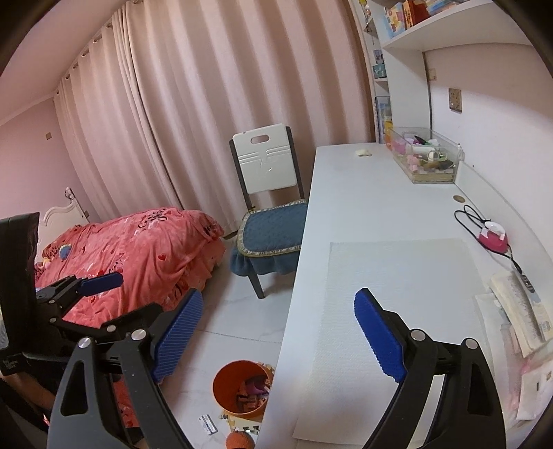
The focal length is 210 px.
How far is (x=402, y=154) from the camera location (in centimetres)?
65.8

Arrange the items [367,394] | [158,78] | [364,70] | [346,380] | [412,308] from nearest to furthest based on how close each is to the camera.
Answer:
[367,394] → [346,380] → [412,308] → [364,70] → [158,78]

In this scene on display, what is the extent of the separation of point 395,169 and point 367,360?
696 mm

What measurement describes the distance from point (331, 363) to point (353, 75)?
123.9 cm

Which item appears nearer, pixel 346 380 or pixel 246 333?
pixel 346 380

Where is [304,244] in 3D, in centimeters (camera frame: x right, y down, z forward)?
(6.5, 1.9, 48.5)

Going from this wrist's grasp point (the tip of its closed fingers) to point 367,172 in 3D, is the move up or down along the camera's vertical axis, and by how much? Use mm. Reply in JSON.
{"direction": "up", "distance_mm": 269}

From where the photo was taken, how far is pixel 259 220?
1147mm

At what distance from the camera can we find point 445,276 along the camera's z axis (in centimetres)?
30.9

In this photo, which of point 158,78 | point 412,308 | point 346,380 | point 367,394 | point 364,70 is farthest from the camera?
point 158,78

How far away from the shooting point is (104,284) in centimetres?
16.5

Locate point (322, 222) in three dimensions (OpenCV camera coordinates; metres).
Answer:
(0.118, -0.033, 0.535)

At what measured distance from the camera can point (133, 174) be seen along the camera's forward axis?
153.8 cm

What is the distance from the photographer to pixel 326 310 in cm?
33.6

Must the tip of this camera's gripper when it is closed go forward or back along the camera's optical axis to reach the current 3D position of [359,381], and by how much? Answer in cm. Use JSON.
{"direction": "forward", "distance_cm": 9.6}

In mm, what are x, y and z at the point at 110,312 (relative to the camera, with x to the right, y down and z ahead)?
(-696, 323, 655)

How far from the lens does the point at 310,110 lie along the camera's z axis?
3.439 ft

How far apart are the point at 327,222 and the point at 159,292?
818 millimetres

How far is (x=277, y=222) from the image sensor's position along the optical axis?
1096 mm

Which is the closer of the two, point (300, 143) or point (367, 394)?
point (367, 394)

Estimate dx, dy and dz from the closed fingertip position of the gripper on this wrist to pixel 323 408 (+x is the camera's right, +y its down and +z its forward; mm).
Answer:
(61, 192, 78)

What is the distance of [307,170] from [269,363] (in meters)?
1.115

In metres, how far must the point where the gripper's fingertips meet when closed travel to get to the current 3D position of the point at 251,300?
1.150

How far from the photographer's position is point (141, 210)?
69.66 inches

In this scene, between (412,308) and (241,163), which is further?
(241,163)

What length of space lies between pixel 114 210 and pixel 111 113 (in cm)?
111.6

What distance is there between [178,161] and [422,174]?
147.9 centimetres
